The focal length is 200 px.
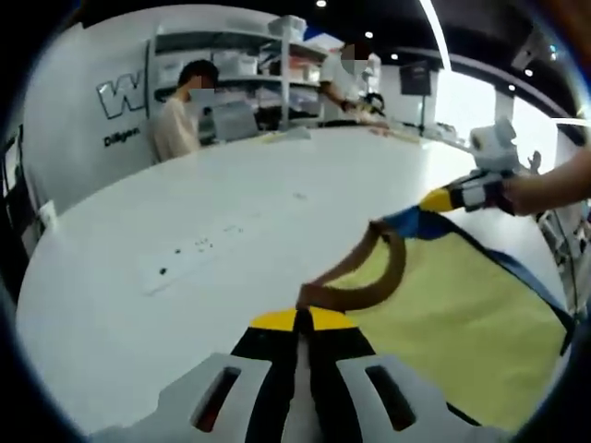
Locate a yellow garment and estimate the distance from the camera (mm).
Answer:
[452, 315], 127 mm

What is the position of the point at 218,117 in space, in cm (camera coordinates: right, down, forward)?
(-82.3, -105.0, 164.7)

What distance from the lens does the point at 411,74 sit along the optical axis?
1.32m

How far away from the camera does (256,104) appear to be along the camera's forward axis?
7.502ft

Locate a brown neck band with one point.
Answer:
(368, 293)

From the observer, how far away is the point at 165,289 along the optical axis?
0.16 metres

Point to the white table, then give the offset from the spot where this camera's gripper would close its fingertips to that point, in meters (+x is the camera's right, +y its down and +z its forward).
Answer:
(259, 203), offset (-0.063, -0.081, 0.184)

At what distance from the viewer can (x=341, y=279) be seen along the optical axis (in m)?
0.17

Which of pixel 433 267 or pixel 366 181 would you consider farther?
pixel 366 181

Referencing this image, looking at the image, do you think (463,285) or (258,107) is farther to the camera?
(258,107)

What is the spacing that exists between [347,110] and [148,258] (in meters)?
1.45

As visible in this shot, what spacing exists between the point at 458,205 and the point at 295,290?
23.8cm

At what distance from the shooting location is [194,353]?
0.11m

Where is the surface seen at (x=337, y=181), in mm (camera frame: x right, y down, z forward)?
(76, -84, 393)

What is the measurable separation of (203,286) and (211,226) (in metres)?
0.10

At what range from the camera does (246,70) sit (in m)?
1.59

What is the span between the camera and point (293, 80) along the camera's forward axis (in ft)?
6.57

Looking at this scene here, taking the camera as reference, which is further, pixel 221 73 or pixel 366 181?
pixel 221 73

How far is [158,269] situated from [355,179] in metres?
0.39

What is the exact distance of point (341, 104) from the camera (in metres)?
1.23
